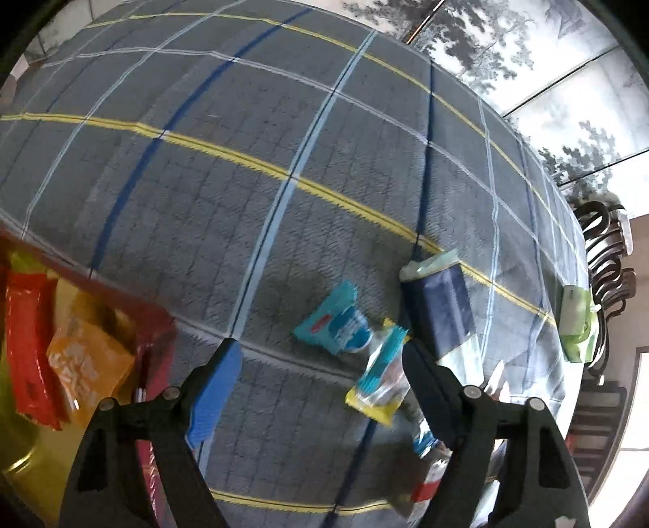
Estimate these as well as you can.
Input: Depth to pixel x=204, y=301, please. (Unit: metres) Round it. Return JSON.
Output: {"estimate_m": 0.13}
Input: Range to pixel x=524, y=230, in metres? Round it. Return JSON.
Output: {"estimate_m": 0.25}
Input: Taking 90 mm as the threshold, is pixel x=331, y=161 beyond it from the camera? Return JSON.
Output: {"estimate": true}
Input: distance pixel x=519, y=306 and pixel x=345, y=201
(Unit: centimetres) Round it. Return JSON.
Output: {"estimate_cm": 23}
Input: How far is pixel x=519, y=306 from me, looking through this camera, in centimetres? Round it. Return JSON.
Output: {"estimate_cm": 22}
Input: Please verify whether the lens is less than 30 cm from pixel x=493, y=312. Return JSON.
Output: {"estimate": true}
